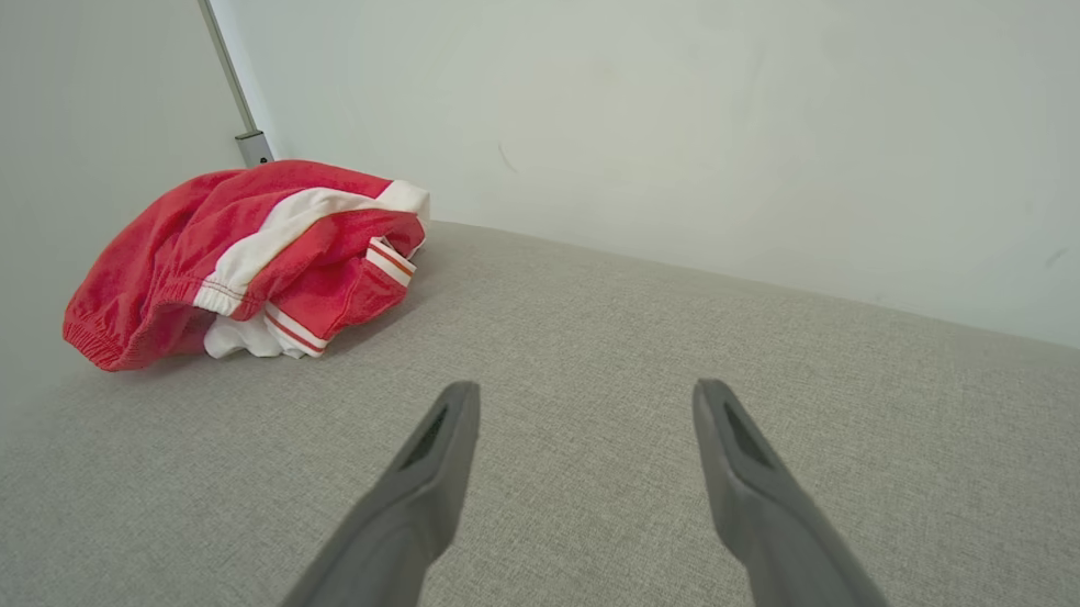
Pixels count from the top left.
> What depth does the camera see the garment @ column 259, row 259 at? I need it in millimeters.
It's roughly 296 mm from the lens.
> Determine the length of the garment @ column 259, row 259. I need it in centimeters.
I make the garment @ column 259, row 259 about 20.8 cm.
